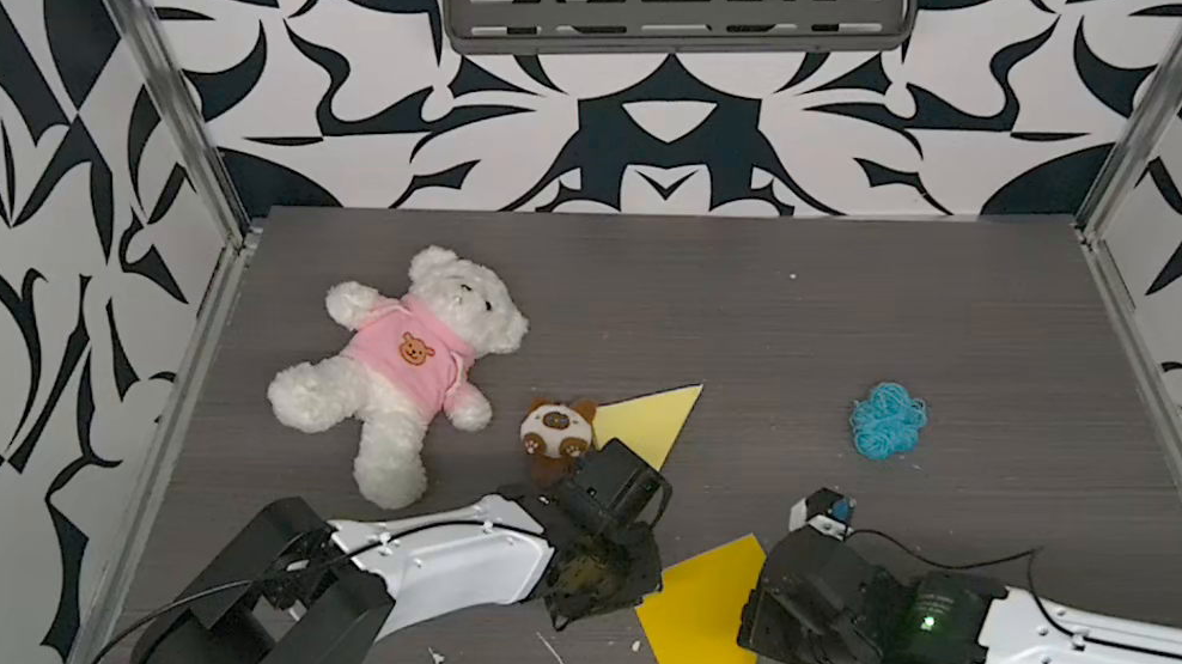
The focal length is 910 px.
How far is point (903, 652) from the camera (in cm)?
59.4
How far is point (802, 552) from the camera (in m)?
0.683
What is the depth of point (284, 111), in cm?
112.6
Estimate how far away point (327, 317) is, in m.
0.978
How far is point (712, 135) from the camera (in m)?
1.159
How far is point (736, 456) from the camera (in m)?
1.000
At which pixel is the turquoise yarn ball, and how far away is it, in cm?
(885, 424), 99.9 cm
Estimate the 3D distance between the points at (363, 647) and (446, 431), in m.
0.555
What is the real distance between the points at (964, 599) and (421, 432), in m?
0.583
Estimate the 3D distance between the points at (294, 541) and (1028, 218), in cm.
109.7
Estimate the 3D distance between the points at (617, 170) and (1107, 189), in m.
0.652
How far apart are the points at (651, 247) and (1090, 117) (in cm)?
58.1
